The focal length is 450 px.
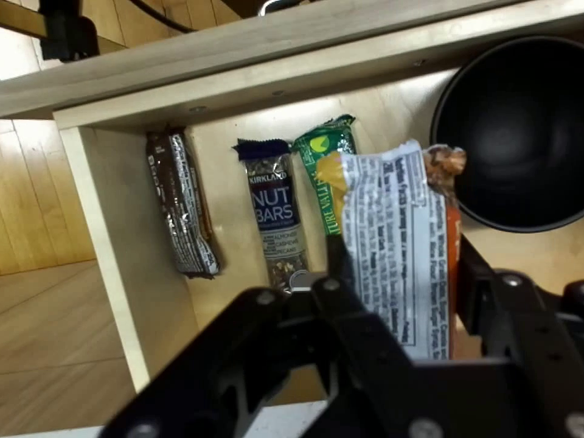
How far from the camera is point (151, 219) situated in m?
0.365

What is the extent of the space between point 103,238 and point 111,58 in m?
0.118

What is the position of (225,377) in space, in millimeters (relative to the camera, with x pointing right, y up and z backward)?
(-14, -33, -93)

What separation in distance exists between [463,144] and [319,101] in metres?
0.115

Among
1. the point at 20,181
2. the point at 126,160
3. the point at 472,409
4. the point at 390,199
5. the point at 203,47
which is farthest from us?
the point at 20,181

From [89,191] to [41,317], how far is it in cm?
49.6

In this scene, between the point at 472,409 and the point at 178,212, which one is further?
the point at 178,212

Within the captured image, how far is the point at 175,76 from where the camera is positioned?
0.865ft

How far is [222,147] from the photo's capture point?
14.67 inches

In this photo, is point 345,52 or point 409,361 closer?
point 409,361

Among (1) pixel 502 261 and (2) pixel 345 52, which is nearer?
(2) pixel 345 52

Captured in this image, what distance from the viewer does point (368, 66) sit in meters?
0.281

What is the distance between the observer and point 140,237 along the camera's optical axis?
1.130 ft

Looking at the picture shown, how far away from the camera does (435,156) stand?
0.489 ft

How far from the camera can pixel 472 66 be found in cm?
27.4

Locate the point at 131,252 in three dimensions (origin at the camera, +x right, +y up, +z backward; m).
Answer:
(-0.116, -0.025, -0.331)

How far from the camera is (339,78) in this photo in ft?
1.026

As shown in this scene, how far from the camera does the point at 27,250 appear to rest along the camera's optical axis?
1.268 m

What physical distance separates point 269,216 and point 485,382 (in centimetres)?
27.7

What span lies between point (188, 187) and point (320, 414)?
299mm

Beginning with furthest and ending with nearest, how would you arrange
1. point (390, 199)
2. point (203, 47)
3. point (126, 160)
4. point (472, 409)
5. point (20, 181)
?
point (20, 181), point (126, 160), point (203, 47), point (390, 199), point (472, 409)

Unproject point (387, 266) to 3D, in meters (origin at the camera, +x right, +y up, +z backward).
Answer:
(0.032, -0.016, -0.150)

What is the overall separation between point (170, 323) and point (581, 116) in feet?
1.094
